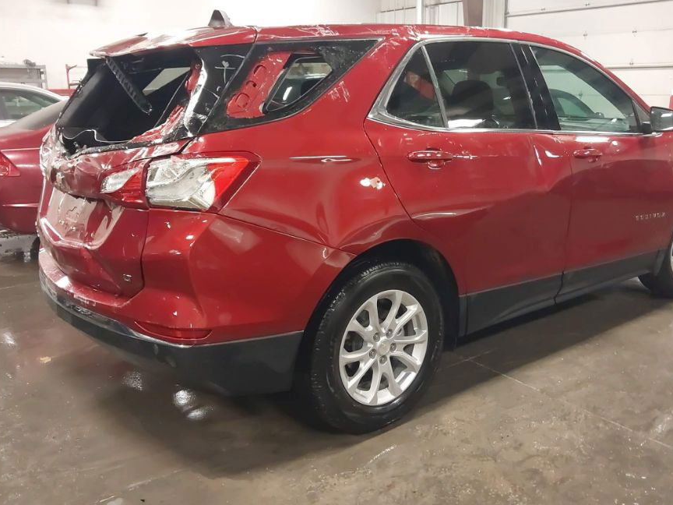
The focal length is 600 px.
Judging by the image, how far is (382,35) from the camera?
2343 millimetres

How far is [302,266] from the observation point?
2.06 metres

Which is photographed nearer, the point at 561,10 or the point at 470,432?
the point at 470,432

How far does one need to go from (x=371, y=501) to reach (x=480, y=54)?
1943mm

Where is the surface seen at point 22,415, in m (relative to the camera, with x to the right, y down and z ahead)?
(-1.36, 0.71, 2.69)

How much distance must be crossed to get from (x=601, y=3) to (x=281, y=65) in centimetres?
1031

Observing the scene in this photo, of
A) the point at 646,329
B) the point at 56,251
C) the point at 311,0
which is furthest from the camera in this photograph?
the point at 311,0

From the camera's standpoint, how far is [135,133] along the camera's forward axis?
270 centimetres

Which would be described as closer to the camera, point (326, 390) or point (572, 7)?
point (326, 390)

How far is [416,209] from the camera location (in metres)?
2.32

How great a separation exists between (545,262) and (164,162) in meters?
1.88

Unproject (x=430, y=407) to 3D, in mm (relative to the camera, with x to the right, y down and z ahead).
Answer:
(418, 690, 2660)

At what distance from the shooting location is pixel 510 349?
323cm

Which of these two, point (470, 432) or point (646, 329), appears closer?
point (470, 432)

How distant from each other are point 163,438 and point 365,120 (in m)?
1.51

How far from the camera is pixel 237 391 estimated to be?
6.95 feet

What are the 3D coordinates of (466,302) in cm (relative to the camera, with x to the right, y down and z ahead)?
(58, 22, 264)

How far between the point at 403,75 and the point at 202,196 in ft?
3.20

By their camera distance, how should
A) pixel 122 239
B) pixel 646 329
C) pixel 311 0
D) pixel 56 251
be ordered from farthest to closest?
pixel 311 0 > pixel 646 329 > pixel 56 251 > pixel 122 239

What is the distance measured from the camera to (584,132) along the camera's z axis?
9.78 feet

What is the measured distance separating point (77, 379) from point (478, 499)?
2.01 metres

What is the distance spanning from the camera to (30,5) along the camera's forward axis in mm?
10142

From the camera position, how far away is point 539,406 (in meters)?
2.65
